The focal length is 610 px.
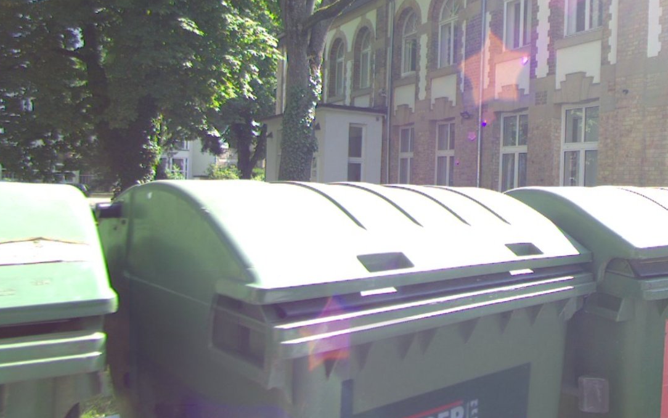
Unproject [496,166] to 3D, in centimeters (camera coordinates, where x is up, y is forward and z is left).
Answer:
(102, 1470, -406)

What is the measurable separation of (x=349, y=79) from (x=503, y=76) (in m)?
8.42

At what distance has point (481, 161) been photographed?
14.8 meters

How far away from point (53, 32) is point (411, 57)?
10.2 meters

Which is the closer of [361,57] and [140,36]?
[140,36]

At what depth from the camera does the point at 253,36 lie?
1474 centimetres

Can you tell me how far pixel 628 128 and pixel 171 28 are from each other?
990cm

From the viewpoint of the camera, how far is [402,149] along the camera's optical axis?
18.8m

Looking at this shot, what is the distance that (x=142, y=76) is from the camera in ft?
45.6

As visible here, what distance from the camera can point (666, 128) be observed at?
10.1 m

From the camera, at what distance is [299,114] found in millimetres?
10970

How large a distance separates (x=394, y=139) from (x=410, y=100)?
1572 millimetres

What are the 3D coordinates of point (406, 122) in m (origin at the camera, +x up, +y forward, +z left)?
(2.58, 18.59, -2.25)

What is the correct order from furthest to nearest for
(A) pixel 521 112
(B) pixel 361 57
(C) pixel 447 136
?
(B) pixel 361 57, (C) pixel 447 136, (A) pixel 521 112

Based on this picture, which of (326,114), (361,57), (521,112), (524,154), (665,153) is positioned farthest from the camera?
(361,57)

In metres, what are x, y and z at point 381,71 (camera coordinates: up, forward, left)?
(4.26, 19.42, -1.55)

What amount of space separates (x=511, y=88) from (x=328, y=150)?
6.76 meters

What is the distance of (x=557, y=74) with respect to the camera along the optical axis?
12.5 meters

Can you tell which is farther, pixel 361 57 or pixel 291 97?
pixel 361 57

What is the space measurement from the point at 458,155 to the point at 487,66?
233 cm

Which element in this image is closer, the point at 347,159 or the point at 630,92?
the point at 630,92

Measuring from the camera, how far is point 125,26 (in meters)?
13.7

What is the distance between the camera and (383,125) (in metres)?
19.4
